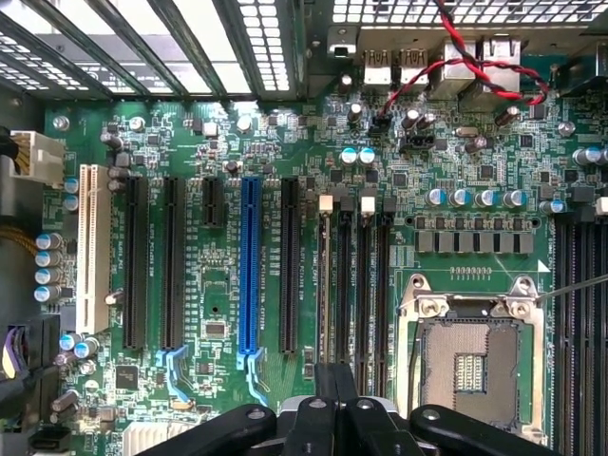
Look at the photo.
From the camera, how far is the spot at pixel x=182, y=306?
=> 200 mm
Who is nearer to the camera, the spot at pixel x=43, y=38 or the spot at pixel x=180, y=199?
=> the spot at pixel x=43, y=38
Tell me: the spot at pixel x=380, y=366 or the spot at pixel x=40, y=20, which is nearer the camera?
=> the spot at pixel x=40, y=20
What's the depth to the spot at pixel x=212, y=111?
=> 202 mm
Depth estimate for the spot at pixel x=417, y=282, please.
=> 198 mm
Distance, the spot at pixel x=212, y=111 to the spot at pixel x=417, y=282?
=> 143 mm
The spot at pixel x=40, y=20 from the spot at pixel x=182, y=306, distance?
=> 137 mm
